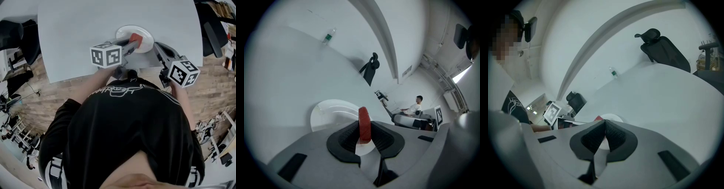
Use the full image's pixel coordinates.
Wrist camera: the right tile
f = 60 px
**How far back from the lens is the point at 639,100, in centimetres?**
The depth is 19.9 cm.

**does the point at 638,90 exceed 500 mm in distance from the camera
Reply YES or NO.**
NO

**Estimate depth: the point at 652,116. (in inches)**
Its depth is about 4.7 in.

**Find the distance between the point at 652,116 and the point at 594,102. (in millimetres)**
It's about 548 mm.

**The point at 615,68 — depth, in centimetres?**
It's about 85.8 cm away.

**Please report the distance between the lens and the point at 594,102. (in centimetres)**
Its depth is about 60.1 cm.

